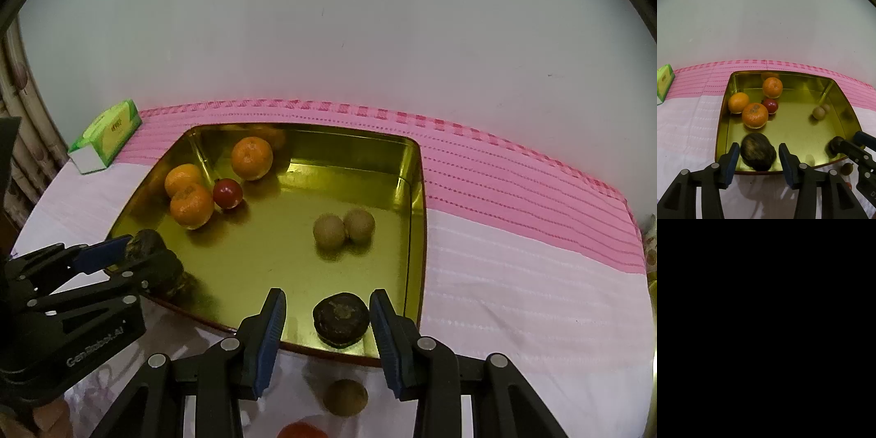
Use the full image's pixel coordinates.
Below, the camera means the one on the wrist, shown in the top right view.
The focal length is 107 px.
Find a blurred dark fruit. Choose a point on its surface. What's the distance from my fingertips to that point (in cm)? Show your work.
Where the fingertips would meet: at (758, 145), depth: about 13.1 cm
Blurred dark fruit: at (757, 153), depth: about 10.2 cm
Ahead = object depth - fingertip depth = 10.2 - 13.1 = -2.9 cm
Right of the fingertips: about -0.1 cm
Down from the fingertips: about 0.1 cm
Total distance = sqrt(ahead^2 + right^2 + down^2) = sqrt((-2.9)^2 + (-0.1)^2 + 0.1^2) = 2.9 cm
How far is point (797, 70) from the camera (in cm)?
28.5
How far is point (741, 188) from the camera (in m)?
0.126
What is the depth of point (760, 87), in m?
0.228
